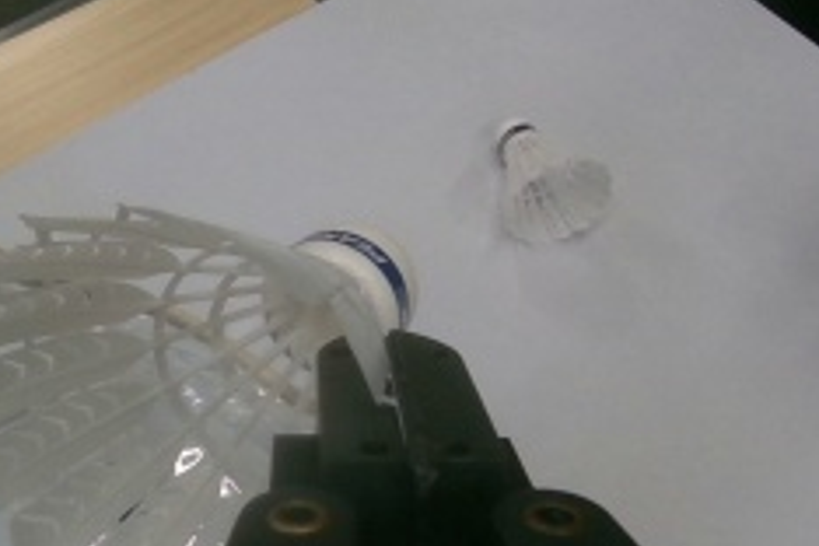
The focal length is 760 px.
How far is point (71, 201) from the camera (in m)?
0.42
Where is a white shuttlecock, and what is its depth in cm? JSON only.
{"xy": [558, 190], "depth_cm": 46.5}
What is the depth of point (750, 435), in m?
0.42
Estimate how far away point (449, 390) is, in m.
0.10
